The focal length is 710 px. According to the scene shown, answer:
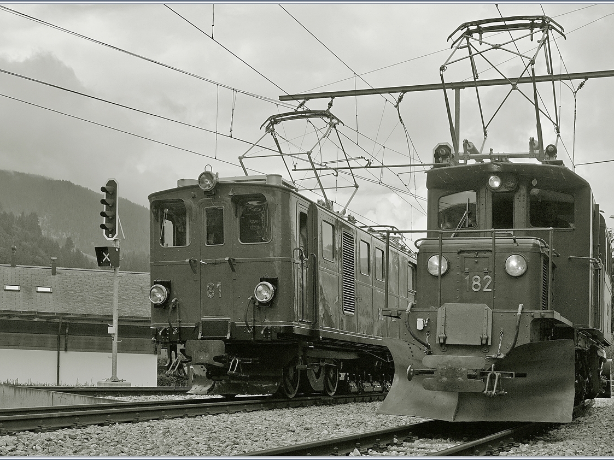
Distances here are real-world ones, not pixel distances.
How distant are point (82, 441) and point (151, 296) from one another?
4.99m

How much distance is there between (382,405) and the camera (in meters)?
8.92

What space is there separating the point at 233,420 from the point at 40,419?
248 cm

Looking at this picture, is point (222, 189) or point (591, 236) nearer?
point (591, 236)

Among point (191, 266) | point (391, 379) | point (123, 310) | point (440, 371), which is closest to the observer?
point (440, 371)

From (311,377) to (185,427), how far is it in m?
4.99

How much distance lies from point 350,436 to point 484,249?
3.21 metres

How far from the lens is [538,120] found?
9.56 metres

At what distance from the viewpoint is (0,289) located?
29443mm

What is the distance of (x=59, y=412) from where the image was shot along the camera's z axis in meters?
9.37

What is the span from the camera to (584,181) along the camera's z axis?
375 inches

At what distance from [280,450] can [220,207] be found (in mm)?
6356

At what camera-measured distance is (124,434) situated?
776 cm

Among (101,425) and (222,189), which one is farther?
(222,189)

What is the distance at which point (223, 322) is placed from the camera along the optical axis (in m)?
11.6

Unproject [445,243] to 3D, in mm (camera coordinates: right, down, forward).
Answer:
(1828, 185, 9371)

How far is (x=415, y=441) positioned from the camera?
797 centimetres

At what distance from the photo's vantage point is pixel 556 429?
9.53 m

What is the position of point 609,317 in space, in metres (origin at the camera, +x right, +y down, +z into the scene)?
(6.16, 1.79, 14.40)

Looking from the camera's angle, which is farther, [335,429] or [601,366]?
[601,366]

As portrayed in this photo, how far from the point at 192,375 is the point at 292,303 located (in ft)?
8.40

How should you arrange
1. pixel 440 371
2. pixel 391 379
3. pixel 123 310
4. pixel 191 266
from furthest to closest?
1. pixel 123 310
2. pixel 391 379
3. pixel 191 266
4. pixel 440 371

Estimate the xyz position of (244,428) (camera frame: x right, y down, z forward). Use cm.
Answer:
(-75, 238, 852)
